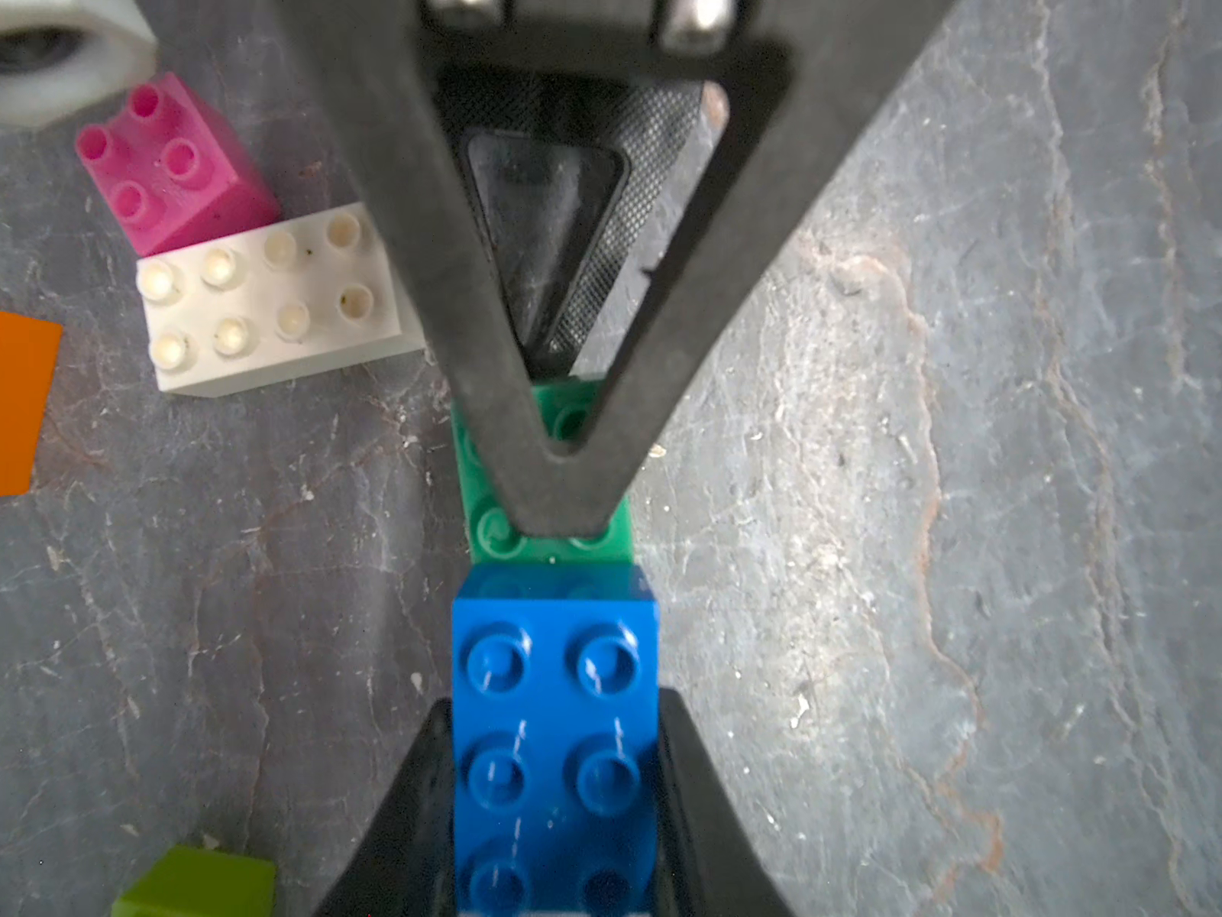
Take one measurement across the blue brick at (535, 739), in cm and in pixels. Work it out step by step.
True span ≈ 3.0 cm
Endpoints: (454, 739), (657, 739)
Span in pixels = 657 − 454 = 203 px
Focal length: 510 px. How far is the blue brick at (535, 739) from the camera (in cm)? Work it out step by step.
Depth = focal length × true span / span in pixels = 510 × 3.0 / 203 = 7.5 cm
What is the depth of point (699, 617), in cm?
13.7
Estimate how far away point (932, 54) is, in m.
0.133
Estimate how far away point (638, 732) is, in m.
0.075
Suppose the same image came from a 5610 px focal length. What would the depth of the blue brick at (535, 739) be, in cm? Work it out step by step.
Depth = focal length × true span / span in pixels = 5610 × 3.0 / 203 = 82.9 cm
